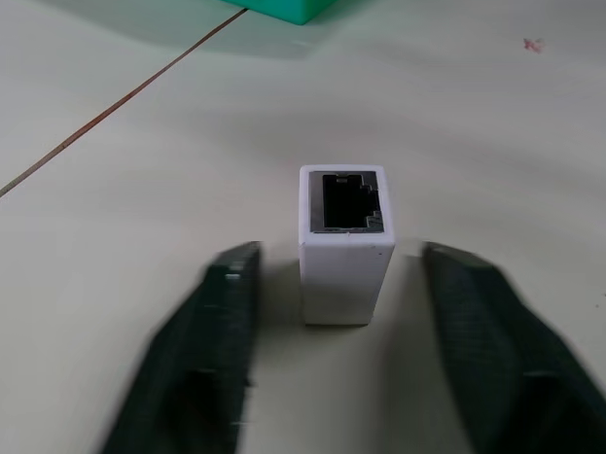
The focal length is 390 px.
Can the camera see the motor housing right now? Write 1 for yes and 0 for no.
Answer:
0
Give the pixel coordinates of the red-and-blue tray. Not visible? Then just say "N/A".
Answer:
N/A
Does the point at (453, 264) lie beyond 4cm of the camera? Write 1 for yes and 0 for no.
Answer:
1
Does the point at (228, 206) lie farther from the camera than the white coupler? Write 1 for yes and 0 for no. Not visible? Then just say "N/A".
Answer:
1
